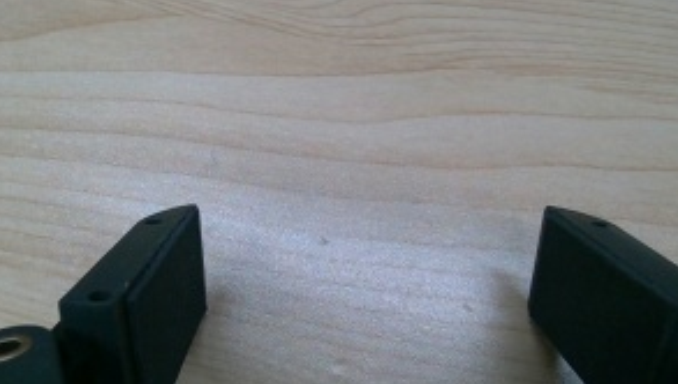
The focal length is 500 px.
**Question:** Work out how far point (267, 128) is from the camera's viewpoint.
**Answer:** approx. 130 mm

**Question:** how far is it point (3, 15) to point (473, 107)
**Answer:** approx. 138 mm

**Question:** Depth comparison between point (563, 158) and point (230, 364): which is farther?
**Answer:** point (563, 158)

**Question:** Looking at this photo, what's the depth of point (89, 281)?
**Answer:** approx. 67 mm

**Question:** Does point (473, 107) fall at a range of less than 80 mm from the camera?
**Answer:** nope

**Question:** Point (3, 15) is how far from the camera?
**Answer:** approx. 147 mm

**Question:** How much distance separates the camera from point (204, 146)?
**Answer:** approx. 127 mm

